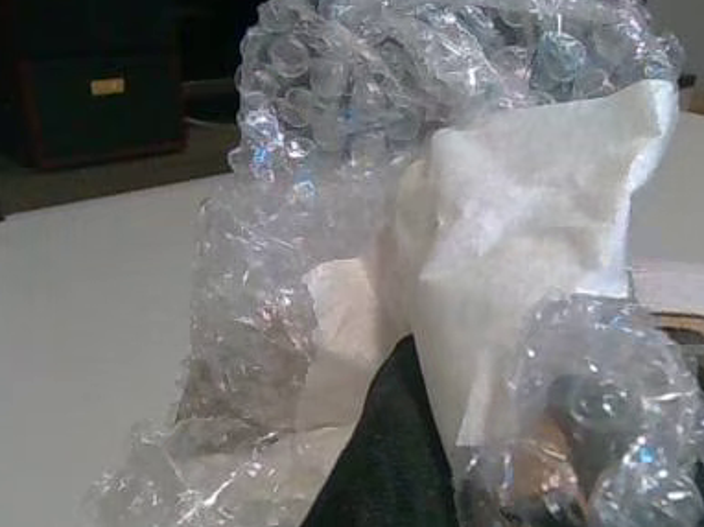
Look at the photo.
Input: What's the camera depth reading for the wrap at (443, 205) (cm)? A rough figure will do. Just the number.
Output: 9
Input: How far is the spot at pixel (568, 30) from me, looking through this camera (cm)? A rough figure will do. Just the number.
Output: 11
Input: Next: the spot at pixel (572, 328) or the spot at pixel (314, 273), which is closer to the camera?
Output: spot at pixel (572, 328)
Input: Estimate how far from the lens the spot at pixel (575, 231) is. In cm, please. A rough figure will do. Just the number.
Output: 8
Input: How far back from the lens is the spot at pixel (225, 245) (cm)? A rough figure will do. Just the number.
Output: 13
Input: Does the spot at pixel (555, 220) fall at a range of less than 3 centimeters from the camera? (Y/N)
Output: N.
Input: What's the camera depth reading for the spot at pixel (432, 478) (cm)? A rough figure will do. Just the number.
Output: 6
